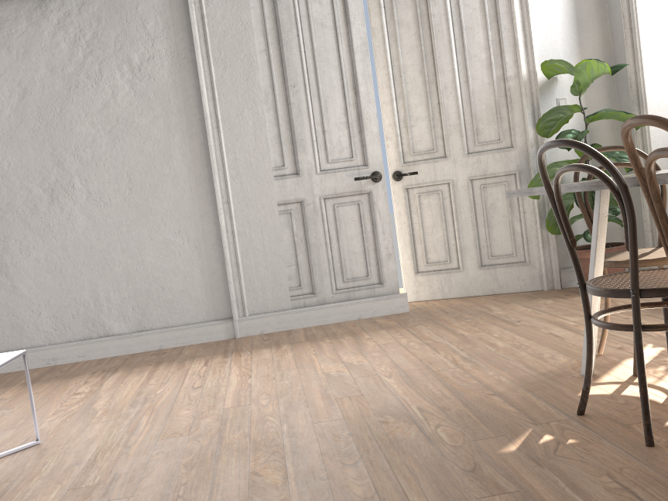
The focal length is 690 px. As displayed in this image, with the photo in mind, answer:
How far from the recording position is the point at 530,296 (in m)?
4.86

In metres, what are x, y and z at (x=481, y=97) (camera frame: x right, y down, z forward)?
(1.09, -1.13, 5.08)

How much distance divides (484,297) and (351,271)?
3.38ft

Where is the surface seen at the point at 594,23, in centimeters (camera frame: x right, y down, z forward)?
(191, -166, 500)

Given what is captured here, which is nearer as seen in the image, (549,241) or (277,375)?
(277,375)

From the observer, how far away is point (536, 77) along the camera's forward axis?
4.92m

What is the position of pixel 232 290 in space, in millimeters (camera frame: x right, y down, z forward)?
(-702, 279, 4760)

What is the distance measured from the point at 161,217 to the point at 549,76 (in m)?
2.92

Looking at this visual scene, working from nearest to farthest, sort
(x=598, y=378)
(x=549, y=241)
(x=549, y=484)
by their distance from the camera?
(x=549, y=484) < (x=598, y=378) < (x=549, y=241)

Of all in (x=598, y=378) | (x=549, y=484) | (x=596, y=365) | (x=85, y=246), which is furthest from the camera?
(x=85, y=246)

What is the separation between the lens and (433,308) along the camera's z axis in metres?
4.91

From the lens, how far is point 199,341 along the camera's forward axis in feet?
15.6

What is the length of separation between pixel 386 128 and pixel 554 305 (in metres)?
1.86

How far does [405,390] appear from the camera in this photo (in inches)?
114

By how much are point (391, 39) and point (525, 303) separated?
2.23 meters

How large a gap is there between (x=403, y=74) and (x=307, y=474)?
376 cm

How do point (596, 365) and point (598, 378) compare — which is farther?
point (596, 365)

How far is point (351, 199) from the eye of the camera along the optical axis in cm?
490

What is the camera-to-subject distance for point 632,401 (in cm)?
238

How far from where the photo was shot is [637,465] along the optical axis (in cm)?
186

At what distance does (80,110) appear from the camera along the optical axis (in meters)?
4.62

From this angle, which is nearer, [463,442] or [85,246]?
[463,442]

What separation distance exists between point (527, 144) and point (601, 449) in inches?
131
